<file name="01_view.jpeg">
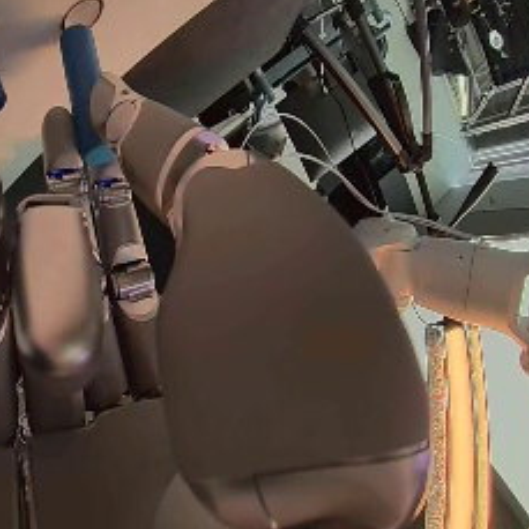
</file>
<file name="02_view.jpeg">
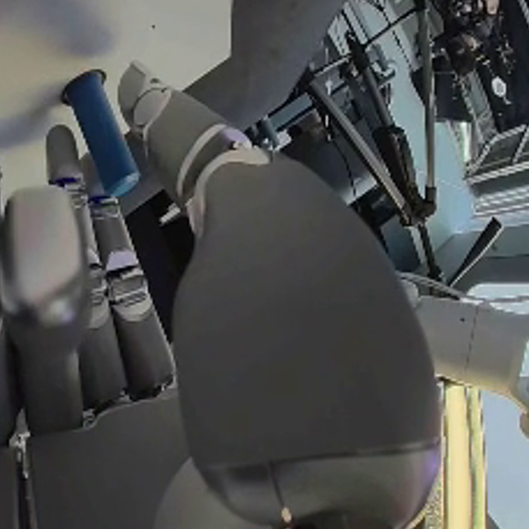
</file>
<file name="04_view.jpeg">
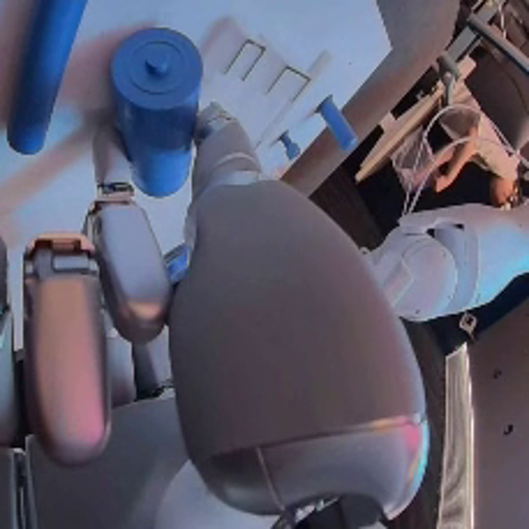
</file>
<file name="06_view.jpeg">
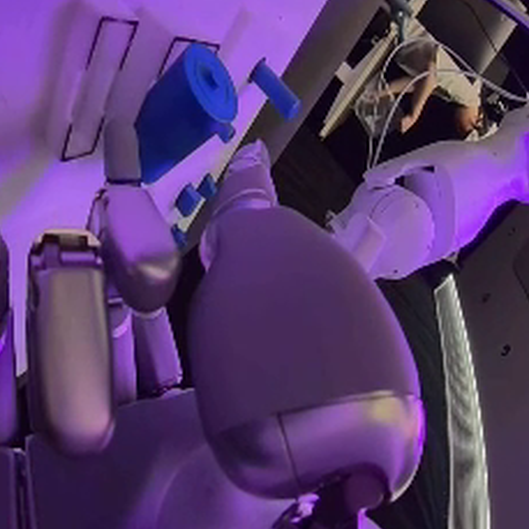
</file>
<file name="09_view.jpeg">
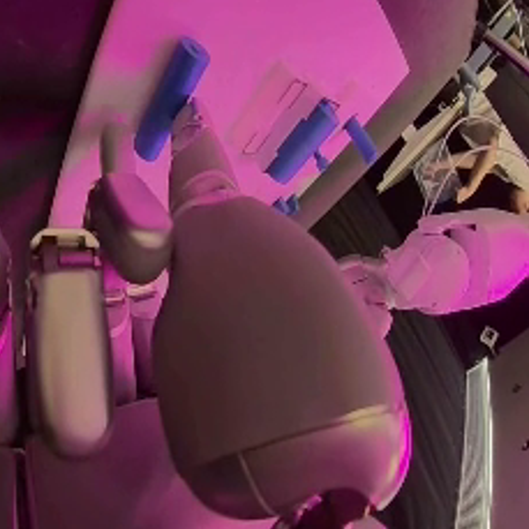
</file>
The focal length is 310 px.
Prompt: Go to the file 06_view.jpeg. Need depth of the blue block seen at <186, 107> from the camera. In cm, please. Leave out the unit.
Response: 11.3

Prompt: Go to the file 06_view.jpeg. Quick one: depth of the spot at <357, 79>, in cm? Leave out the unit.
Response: 144.6

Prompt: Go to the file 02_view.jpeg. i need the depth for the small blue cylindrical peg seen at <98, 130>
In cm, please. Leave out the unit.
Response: 10.5

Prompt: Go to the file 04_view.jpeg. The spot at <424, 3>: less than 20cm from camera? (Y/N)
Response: N

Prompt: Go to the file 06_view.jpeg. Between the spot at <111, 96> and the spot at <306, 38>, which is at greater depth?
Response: spot at <306, 38>

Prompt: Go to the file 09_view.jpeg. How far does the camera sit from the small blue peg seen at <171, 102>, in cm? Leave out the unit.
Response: 11.3

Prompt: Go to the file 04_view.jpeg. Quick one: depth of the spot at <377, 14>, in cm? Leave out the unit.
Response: 22.7

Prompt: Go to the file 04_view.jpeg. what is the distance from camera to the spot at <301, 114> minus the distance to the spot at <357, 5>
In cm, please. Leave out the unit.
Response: 7.3

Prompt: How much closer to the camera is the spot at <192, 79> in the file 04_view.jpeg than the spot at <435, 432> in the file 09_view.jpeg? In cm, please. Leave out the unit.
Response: 186.5

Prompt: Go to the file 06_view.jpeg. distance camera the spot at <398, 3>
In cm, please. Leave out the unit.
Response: 102.7

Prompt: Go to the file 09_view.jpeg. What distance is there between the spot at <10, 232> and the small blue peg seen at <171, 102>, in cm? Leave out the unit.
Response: 10.8

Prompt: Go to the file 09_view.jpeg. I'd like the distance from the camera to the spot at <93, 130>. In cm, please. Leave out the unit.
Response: 11.5

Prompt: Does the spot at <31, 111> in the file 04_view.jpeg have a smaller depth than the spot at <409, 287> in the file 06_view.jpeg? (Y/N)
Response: Y

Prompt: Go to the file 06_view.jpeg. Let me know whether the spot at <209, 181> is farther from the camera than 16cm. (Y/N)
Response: Y

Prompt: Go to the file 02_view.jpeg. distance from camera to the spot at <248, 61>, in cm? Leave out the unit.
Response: 25.4

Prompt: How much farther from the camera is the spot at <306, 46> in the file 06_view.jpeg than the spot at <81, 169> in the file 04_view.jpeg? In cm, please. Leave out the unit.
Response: 20.0

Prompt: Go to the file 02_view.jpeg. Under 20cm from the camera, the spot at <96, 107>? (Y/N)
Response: Y

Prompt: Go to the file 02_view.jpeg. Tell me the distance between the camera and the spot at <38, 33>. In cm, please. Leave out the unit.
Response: 6.7

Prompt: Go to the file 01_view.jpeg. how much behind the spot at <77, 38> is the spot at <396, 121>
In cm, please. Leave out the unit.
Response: 54.5

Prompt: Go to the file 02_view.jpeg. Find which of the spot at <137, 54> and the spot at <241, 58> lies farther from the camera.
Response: spot at <241, 58>

